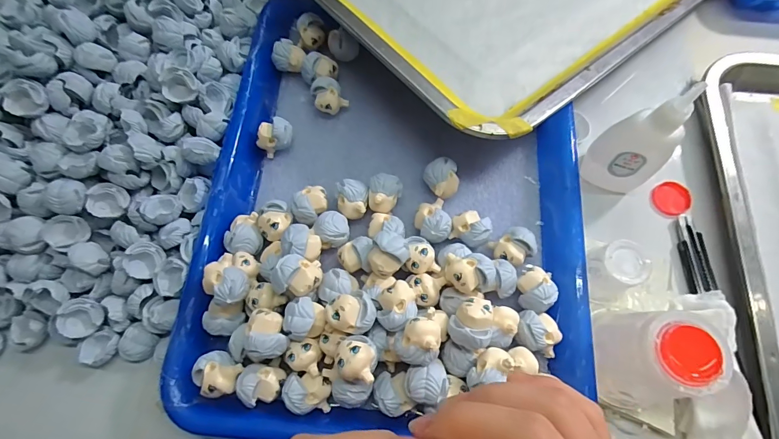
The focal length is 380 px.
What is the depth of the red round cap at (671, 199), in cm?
27.9
